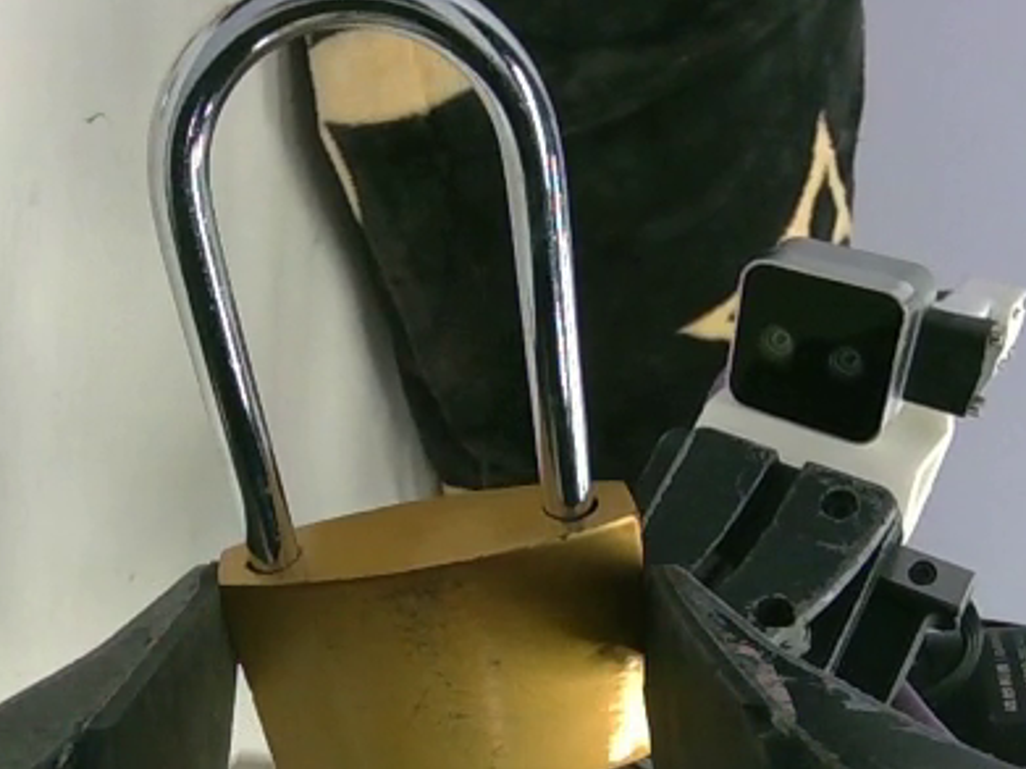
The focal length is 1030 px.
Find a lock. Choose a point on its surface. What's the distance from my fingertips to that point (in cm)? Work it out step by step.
Where the fingertips would meet: pixel (440, 590), depth ≈ 14.9 cm
Lock: pixel (436, 649), depth ≈ 13.5 cm
Forward = object depth − fingertip depth = 13.5 − 14.9 = -1.4 cm
Right of the fingertips ≈ 0.0 cm
Down from the fingertips ≈ 0.6 cm
Total distance = √(forward² + right² + down²) = √((-1.4)² + 0.0² + 0.6²) = 1.5 cm
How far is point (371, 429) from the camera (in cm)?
48.0
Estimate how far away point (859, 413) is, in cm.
25.1
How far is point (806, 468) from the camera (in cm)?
23.0
